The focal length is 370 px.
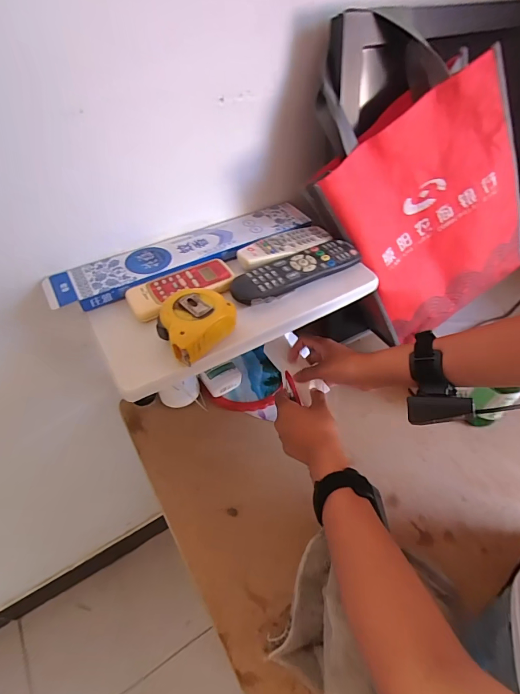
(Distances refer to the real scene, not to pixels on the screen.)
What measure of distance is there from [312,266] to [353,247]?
3.04 inches

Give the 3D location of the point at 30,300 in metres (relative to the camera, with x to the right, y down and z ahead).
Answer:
(-0.303, -0.061, 0.489)

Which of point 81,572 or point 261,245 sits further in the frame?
point 81,572

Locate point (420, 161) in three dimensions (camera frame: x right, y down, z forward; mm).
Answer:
(222, -256, 512)

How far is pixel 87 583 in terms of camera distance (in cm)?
111.5

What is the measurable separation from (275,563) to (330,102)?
58.5 centimetres

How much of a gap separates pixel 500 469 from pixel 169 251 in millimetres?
587

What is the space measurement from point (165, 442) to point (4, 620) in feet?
3.12

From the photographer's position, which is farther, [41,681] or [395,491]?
[41,681]

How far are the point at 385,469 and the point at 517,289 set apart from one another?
538mm

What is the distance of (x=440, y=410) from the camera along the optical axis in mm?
426

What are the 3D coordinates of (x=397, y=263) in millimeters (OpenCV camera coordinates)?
(206, -124, 556)

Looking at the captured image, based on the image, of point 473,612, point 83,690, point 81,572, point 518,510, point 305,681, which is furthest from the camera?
point 81,572

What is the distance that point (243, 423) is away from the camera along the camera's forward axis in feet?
2.02

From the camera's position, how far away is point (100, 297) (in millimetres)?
446

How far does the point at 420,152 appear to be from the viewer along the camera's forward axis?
1.653 ft

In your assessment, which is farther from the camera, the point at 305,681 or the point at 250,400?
the point at 250,400

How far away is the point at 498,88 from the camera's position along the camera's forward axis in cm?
46.8

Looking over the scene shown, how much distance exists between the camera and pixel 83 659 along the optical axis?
1.00 metres

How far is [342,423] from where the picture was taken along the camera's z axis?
614mm

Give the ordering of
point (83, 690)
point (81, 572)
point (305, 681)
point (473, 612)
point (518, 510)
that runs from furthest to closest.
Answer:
point (81, 572), point (83, 690), point (518, 510), point (473, 612), point (305, 681)

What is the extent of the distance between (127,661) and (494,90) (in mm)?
1443

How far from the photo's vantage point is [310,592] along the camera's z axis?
448 millimetres
